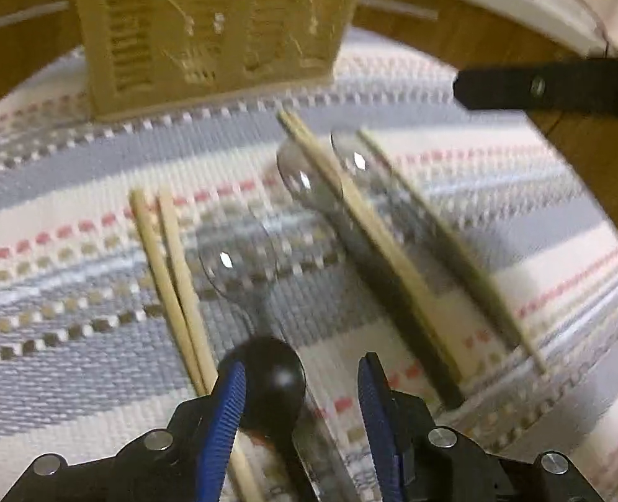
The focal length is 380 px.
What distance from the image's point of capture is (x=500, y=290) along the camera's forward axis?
0.214 meters

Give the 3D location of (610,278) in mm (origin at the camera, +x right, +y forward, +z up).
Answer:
(263, 256, -19)

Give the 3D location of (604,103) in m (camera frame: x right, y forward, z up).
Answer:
(0.088, 0.082, 0.046)

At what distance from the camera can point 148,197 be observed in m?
0.192

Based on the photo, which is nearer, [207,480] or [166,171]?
[207,480]

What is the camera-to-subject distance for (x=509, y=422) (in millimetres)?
169

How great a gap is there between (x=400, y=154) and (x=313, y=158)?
0.067 m

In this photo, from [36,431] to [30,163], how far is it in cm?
15.9

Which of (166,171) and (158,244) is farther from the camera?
(166,171)

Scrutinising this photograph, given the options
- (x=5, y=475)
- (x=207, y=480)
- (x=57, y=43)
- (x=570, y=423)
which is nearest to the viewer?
(x=207, y=480)

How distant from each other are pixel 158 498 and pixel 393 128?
27.1 centimetres

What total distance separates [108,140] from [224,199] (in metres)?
0.090

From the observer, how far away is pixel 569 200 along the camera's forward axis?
295 mm

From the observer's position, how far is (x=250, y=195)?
0.207m

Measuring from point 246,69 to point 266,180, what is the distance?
0.087 m

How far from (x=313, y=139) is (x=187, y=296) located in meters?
0.132

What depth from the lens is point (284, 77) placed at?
0.257 meters

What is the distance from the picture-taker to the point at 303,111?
0.844 ft

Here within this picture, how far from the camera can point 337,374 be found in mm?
165

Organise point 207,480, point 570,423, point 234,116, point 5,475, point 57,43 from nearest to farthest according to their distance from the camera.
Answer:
point 207,480 → point 5,475 → point 570,423 → point 234,116 → point 57,43

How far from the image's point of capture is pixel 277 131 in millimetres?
241

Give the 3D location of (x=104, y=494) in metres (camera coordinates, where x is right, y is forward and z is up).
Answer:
(-0.041, 0.057, -0.048)

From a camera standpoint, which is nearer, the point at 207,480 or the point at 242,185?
the point at 207,480
